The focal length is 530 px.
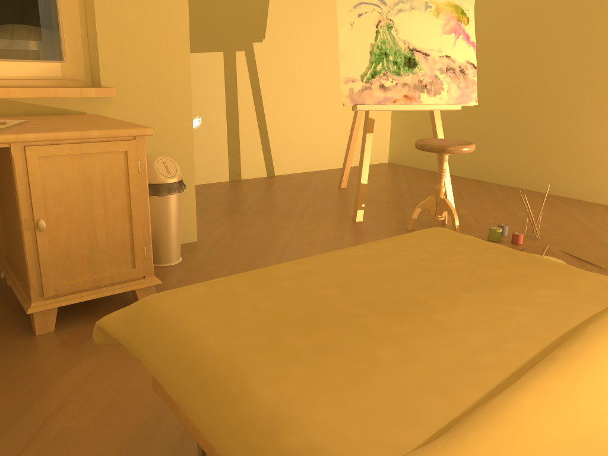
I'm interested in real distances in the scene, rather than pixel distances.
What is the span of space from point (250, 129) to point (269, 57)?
25.1 inches

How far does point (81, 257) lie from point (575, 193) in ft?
12.5

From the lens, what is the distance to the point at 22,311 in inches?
81.7

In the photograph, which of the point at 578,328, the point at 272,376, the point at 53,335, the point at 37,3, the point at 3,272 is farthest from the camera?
the point at 37,3

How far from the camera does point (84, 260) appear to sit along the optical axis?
1.93 m

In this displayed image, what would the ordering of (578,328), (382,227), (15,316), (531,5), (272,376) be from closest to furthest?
1. (272,376)
2. (578,328)
3. (15,316)
4. (382,227)
5. (531,5)

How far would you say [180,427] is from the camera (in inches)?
56.0

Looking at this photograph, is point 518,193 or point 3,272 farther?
point 518,193

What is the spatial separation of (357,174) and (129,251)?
10.8 ft

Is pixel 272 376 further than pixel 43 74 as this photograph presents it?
No

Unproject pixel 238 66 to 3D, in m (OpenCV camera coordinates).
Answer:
(-0.55, -1.35, 4.42)

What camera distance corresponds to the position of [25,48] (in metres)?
2.38

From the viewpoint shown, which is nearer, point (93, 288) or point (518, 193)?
point (93, 288)

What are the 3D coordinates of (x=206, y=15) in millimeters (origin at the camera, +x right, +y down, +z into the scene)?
(-769, -1675, 4144)

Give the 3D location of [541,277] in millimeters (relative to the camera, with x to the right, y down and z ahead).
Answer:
(620, 130, 1376)

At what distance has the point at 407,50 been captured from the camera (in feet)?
11.2

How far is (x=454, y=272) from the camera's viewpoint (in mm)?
1403

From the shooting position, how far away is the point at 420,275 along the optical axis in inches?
54.0

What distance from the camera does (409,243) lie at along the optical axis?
1638 millimetres

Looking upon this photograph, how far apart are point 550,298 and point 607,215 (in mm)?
2974

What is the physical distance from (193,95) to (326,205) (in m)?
1.45

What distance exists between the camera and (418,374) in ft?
3.01

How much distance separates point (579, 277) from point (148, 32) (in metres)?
2.16
